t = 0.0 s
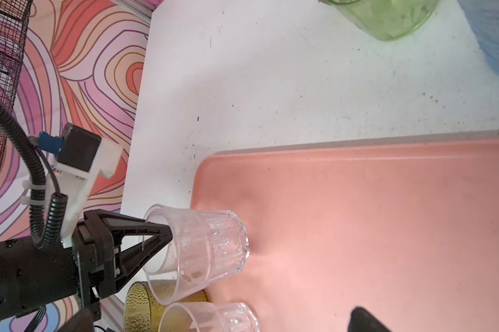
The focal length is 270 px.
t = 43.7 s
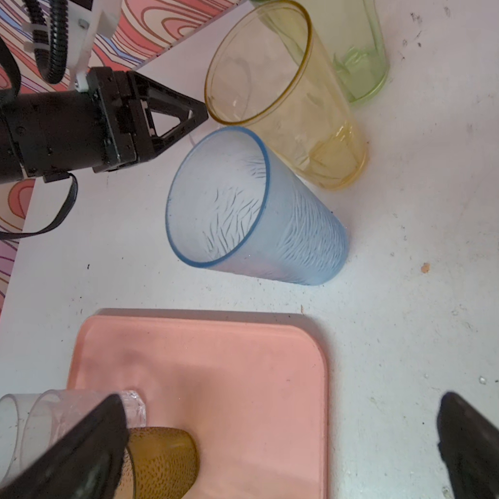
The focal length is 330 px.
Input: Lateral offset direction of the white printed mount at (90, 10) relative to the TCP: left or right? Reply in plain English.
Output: Left.
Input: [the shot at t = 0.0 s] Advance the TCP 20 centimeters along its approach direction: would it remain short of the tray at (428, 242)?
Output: no
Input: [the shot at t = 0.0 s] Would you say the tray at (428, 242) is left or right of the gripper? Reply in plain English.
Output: Right, no doubt.
